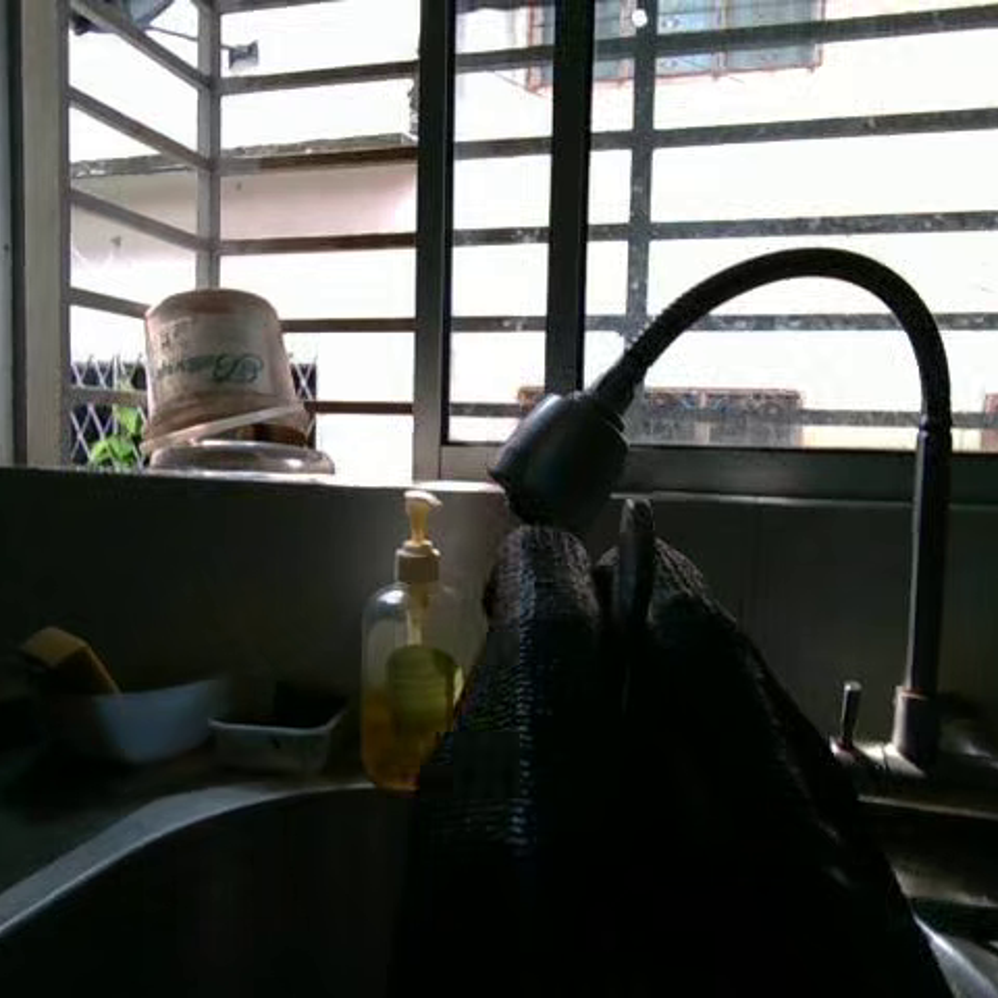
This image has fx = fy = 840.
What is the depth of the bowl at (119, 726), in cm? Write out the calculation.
True size ≈ 9.6 cm
Edges: (53, 733), (208, 718)
Size in pixels = √((208 − 53)² + (733 − 718)²) = 156 px
Depth = focal length × true size ÷ size in pixels = 840 × 9.6 ÷ 156 = 51.7 cm
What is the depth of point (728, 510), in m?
0.547
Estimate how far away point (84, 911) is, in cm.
41.0
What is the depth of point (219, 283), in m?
1.133
